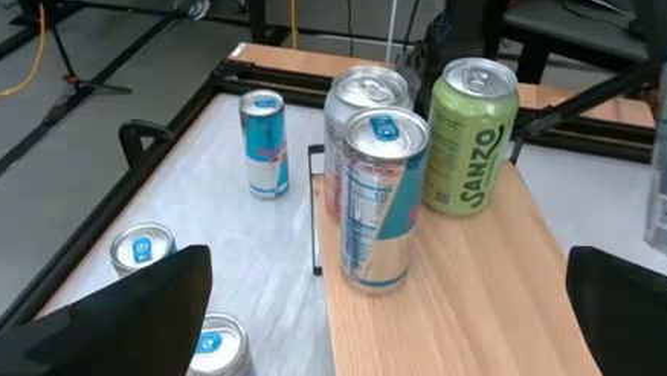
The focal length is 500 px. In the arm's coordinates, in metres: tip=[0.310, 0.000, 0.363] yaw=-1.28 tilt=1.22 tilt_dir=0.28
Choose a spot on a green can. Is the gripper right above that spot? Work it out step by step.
Green can: at (472, 135)
Where the gripper would land: below the image
Error right in the image ≈ 0.091 m
Error up in the image ≈ 0.228 m
Image right, in the arm's axes = (cos(yaw), sin(yaw)) = (cos(-1.28), sin(-1.28)) = (0.287, -0.958)
Image up, in the arm's axes = (-sin(yaw), cos(yaw)) = (0.958, 0.287)
Move = error right × image right + error up × image up = 0.091 × (0.287, -0.958) + 0.228 × (0.958, 0.287) = (0.245, -0.022) m
Target = tip + move = (0.310, 0.000) + (0.245, -0.022) = (0.555, -0.022) m
Length of the move = √(0.245² + (-0.022)²) = 0.246 m
Lined up (within 0.02 m)? 0.246 ≥ 0.02, so no
